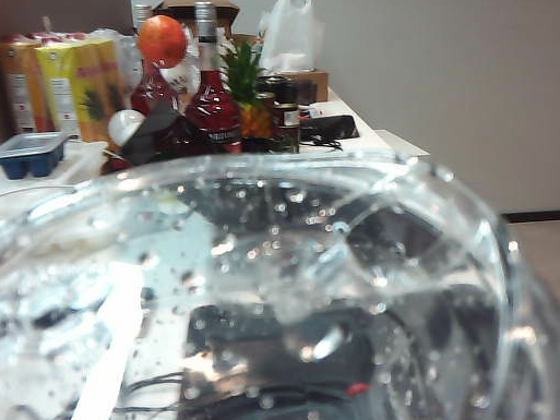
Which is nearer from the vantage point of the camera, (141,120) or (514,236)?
(141,120)

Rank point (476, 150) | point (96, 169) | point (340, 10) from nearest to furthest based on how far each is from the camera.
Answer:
point (96, 169)
point (340, 10)
point (476, 150)

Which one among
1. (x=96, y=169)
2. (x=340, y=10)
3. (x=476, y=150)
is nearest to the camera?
(x=96, y=169)

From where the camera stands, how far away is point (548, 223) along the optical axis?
253.5cm

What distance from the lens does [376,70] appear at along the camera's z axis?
201.1 cm

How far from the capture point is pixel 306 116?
119.3cm

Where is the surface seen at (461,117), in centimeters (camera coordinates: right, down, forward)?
(78.3, -40.1, 213.0)

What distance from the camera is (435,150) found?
217.4 cm

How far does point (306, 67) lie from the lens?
5.264 feet

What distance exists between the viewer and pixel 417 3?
6.356 ft

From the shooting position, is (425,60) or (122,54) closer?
(122,54)

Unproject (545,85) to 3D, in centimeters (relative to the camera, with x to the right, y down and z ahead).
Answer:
(114.2, -53.6, 211.8)

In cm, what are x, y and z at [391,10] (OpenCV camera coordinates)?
(43.2, -77.3, 193.5)

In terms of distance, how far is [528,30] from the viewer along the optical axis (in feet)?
6.63

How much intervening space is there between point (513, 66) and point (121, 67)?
1761 millimetres

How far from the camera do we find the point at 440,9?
195.4 cm

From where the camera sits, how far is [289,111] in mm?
912

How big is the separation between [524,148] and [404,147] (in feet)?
2.93

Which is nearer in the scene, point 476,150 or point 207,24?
point 207,24

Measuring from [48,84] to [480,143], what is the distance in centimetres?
189.3

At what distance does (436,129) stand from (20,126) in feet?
5.66

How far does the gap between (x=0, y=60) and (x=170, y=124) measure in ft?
0.90

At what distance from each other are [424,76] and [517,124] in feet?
1.66
